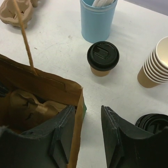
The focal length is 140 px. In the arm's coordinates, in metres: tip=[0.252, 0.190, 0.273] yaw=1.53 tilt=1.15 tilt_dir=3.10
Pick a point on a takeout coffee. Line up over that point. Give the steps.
Takeout coffee: at (102, 57)
Where the gripper would land: (85, 115)
Gap right in the picture ≈ 0.044 m
Gap up in the picture ≈ 0.143 m
Picture right, in the arm's axes = (cos(yaw), sin(yaw)) = (cos(1.53), sin(1.53)) = (0.041, 0.999)
Picture up, in the arm's axes = (-sin(yaw), cos(yaw)) = (-0.999, 0.041)
Move = gap right × picture right + gap up × picture up = 0.044 × (0.041, 0.999) + 0.143 × (-0.999, 0.041) = (-0.141, 0.050) m
Target = tip + move = (0.252, 0.190) + (-0.141, 0.050) = (0.111, 0.240) m
Length of the move = √((-0.141)² + 0.050²) = 0.150 m
Lined up already (within 0.02 m)? 0.150 ≥ 0.02, so no
